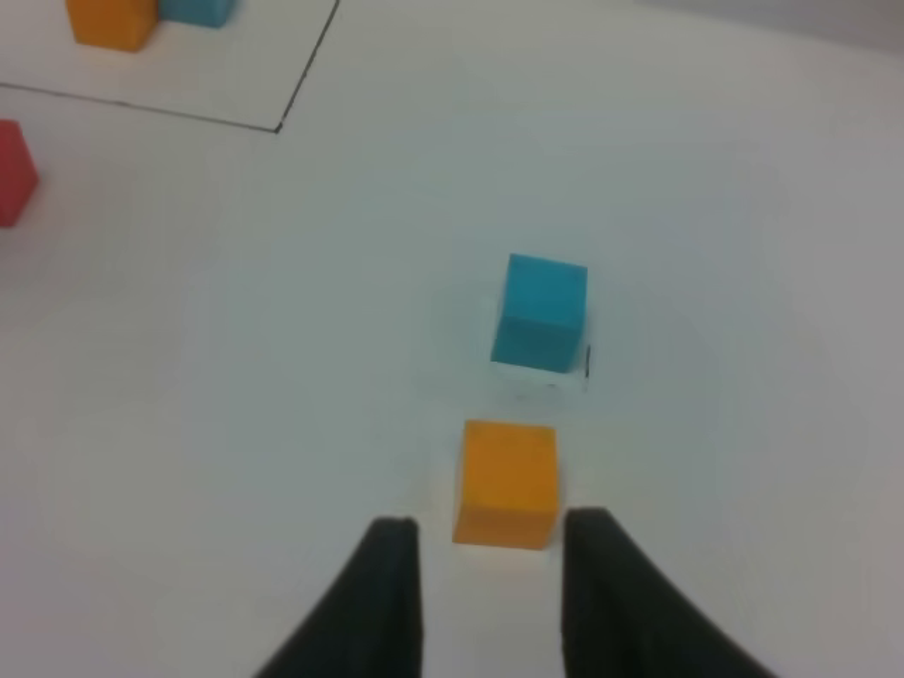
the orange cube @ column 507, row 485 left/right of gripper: Right.
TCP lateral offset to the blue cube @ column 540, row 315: 4.7 cm right.
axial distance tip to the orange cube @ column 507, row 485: 20.0 cm.
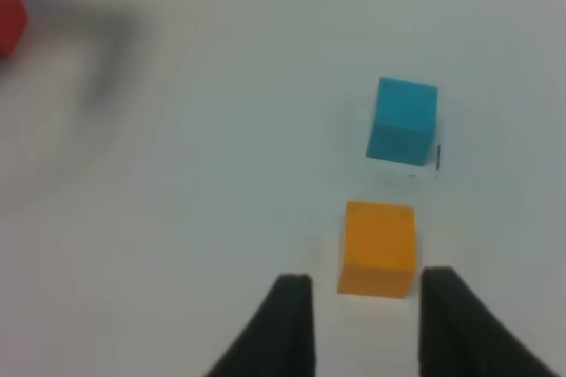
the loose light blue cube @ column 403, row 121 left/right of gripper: Right.
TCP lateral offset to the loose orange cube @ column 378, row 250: 2.5 cm right.
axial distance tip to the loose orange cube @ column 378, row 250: 20.0 cm.
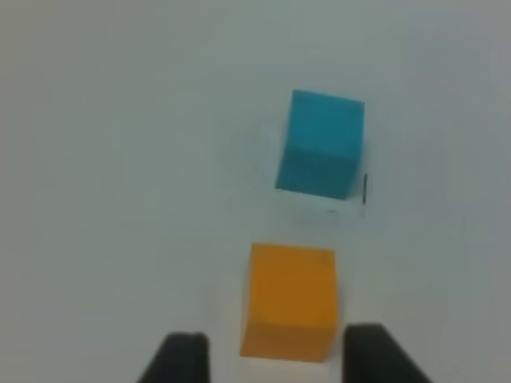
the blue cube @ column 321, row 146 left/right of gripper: Right.
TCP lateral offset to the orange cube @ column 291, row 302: 2.5 cm right.
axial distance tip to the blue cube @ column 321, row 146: 28.2 cm.
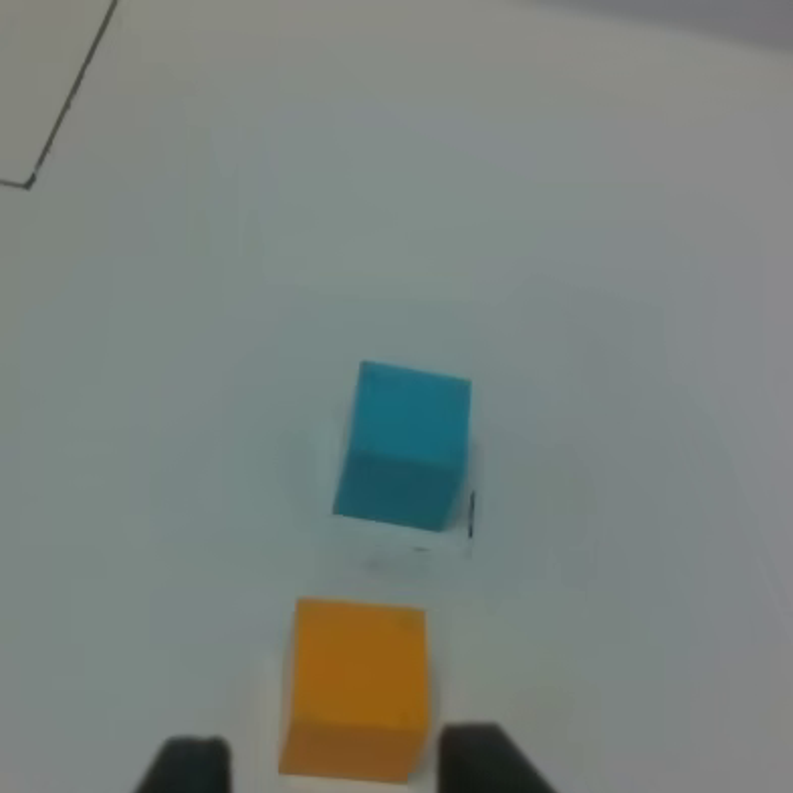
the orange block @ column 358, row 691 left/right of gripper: Right.
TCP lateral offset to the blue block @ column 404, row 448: 4.7 cm right.
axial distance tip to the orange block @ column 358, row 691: 20.0 cm.
